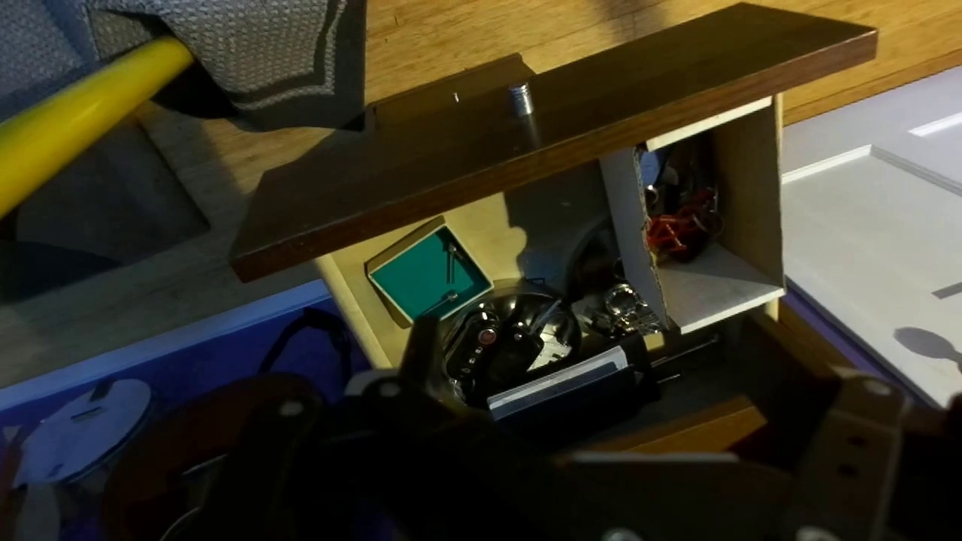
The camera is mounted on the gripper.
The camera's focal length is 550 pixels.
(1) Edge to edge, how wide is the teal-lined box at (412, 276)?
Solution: approx. 3.1in
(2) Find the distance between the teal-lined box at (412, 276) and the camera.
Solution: approx. 17.1in
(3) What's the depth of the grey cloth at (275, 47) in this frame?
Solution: approx. 44.7in
